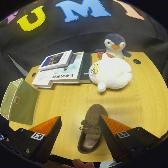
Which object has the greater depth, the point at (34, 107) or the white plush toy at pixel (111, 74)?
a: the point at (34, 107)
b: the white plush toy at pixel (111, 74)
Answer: a
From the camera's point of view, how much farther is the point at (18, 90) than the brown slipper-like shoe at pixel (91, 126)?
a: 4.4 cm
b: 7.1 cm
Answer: b
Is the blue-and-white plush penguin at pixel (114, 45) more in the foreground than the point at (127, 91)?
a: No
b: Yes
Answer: b
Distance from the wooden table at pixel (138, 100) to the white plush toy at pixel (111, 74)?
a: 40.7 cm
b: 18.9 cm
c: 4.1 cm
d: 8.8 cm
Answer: b
